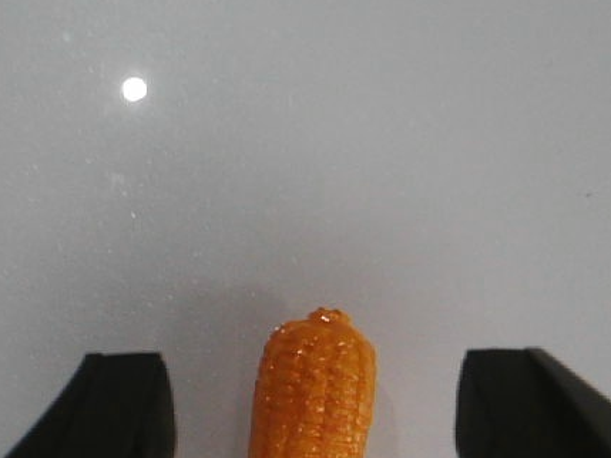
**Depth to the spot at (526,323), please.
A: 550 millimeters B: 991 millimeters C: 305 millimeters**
C

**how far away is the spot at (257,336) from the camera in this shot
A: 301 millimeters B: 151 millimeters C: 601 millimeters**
A

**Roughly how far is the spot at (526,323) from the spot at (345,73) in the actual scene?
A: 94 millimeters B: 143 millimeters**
B

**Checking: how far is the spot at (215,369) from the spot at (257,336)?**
22 millimeters.

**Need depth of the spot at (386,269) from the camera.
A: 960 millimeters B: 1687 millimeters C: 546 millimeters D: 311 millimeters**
D

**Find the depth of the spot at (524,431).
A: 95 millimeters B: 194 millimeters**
A

